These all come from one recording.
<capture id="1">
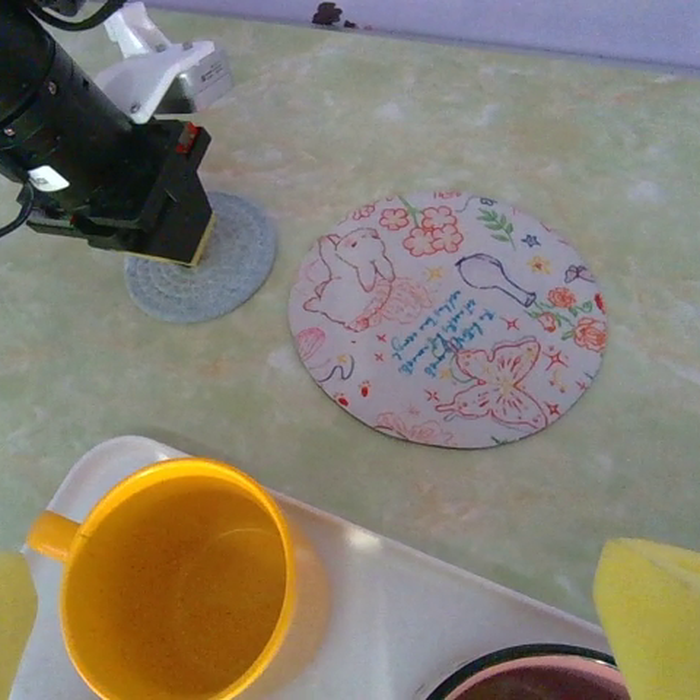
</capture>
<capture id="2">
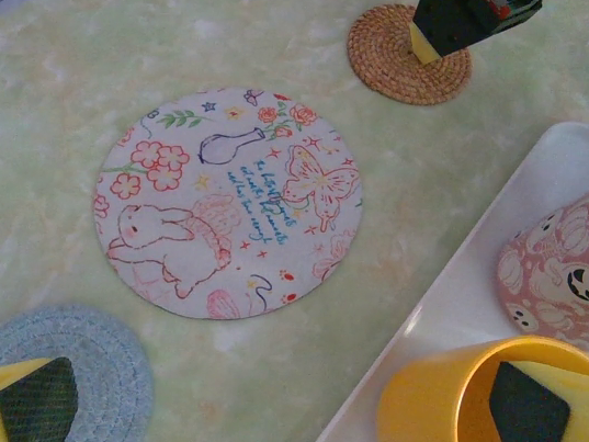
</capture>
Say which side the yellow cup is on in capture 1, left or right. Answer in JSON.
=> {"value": "left"}
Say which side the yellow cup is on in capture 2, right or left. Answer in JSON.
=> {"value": "right"}
